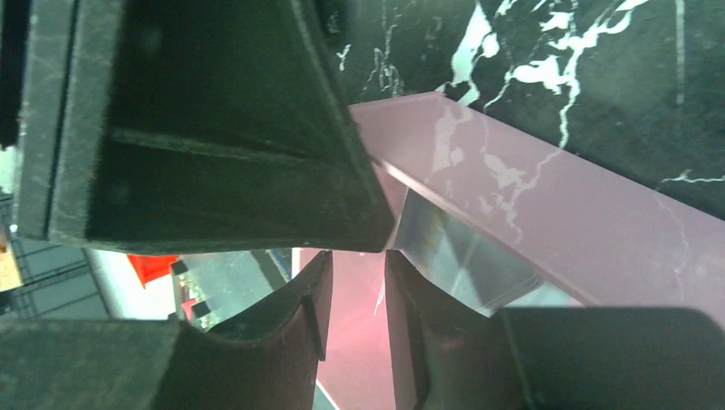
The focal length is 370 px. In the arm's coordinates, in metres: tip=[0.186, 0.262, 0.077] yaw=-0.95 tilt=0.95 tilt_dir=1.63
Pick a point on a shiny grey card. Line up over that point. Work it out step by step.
Shiny grey card: pixel (453, 252)
Spot straight below the gripper: (442, 209)
Error right in the image ≈ 0.009 m
Error up in the image ≈ -0.022 m
Image right, in the arm's axes = (cos(yaw), sin(yaw)) = (cos(-0.95), sin(-0.95)) = (0.582, -0.813)
Image up, in the arm's axes = (-sin(yaw), cos(yaw)) = (0.813, 0.582)
Move = error right × image right + error up × image up = 0.009 × (0.582, -0.813) + (-0.022) × (0.813, 0.582) = (-0.013, -0.020) m
Target = tip + move = (0.186, 0.262) + (-0.013, -0.020) = (0.173, 0.242) m
Distance to move = √((-0.013)² + (-0.020)²) = 0.024 m
Lined up before moving (within 0.02 m)? 0.024 ≥ 0.02, so no
